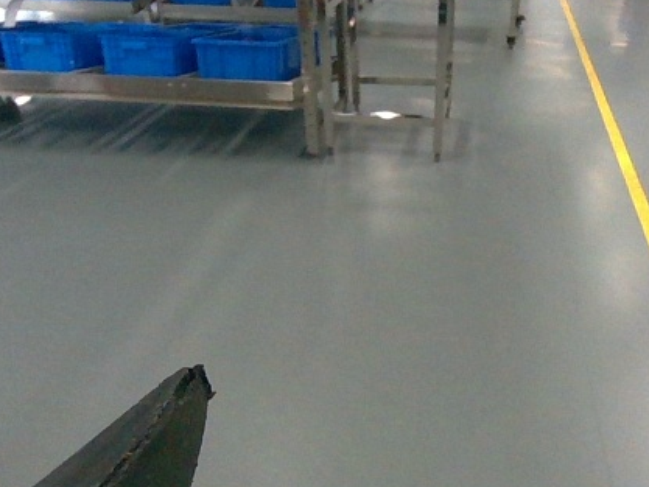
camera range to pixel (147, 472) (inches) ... 3.2
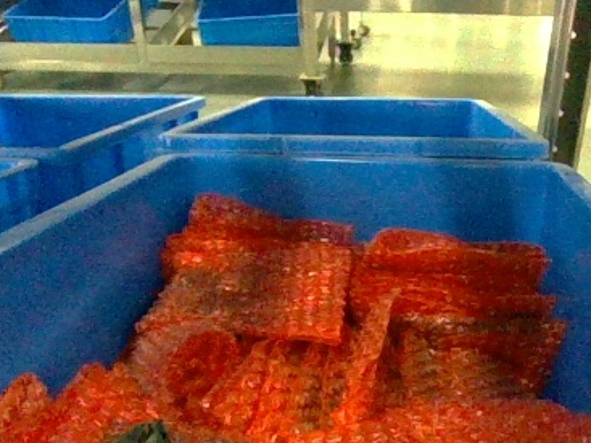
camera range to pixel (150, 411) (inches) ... 12.4
